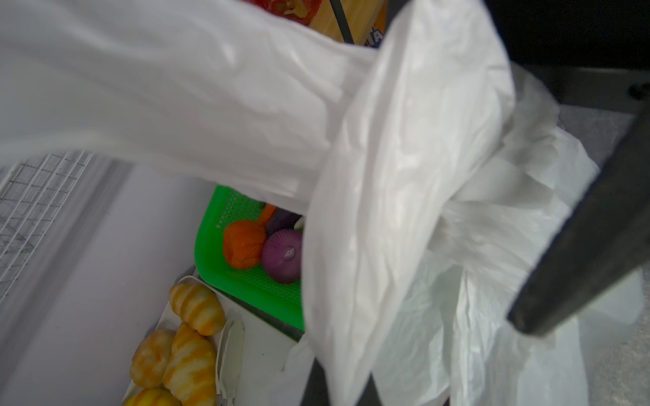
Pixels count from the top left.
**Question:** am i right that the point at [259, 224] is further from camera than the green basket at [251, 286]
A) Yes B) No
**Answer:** A) Yes

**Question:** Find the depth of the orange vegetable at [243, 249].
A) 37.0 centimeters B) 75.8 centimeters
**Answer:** A) 37.0 centimeters

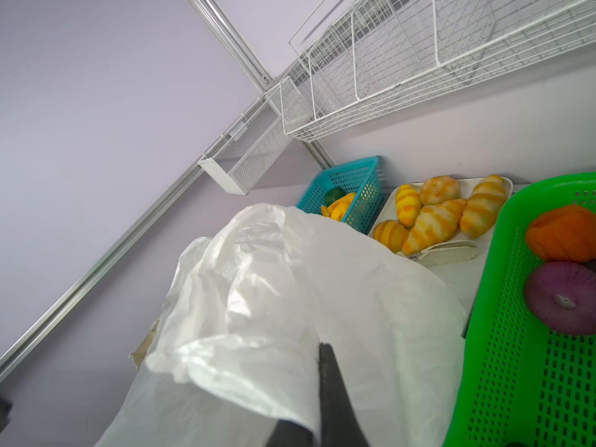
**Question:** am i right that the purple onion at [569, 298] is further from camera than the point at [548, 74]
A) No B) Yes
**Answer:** A) No

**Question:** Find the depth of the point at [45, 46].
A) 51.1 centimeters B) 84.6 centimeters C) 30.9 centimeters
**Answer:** A) 51.1 centimeters

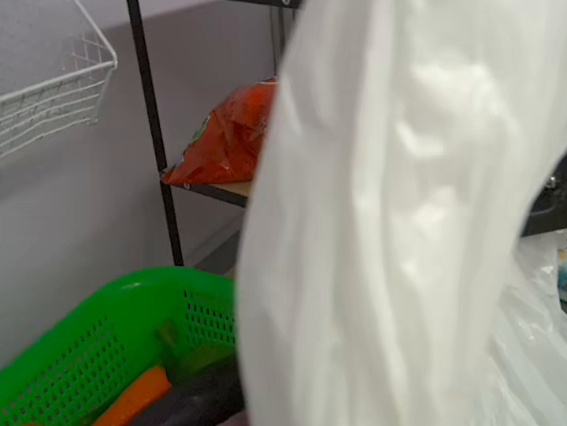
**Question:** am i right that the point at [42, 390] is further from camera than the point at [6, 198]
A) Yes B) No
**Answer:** B) No

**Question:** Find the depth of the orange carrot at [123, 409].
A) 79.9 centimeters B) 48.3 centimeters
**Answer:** B) 48.3 centimeters

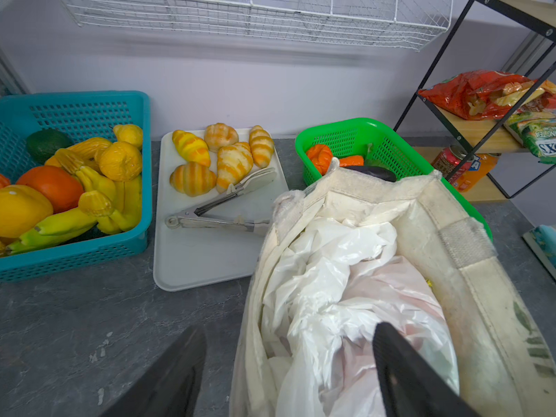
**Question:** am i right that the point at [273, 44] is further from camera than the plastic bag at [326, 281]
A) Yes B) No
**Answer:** A) Yes

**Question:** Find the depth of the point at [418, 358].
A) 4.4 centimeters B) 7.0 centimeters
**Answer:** B) 7.0 centimeters

